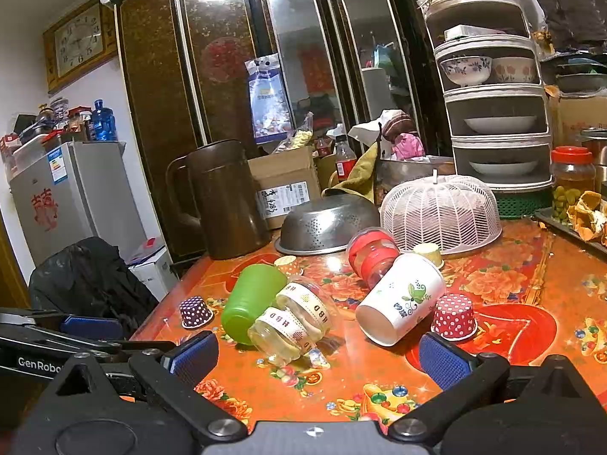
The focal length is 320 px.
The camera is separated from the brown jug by 694 millimetres.
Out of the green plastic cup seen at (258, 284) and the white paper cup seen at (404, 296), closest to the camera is the white paper cup.
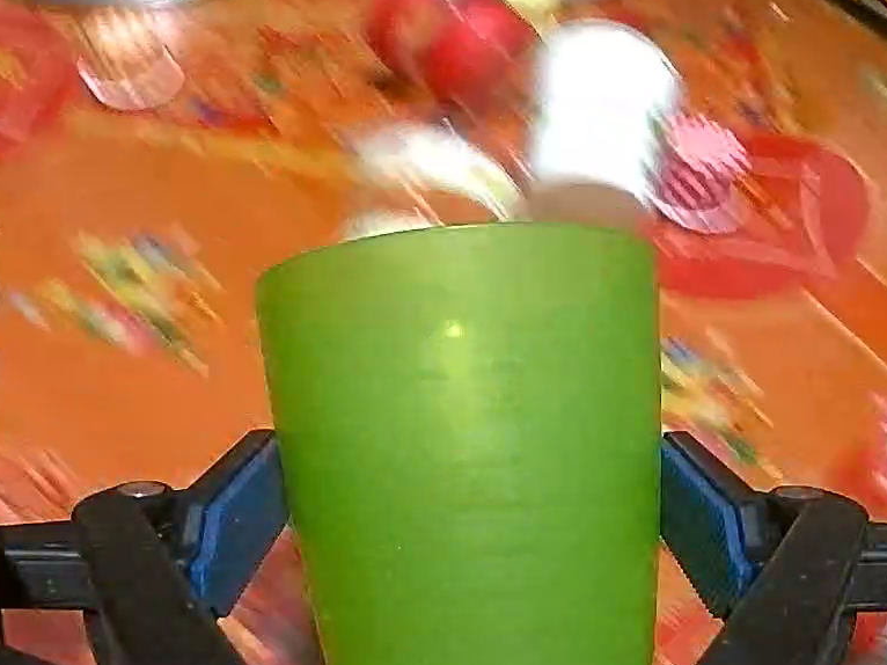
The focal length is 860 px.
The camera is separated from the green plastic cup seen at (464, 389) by 118 millimetres.
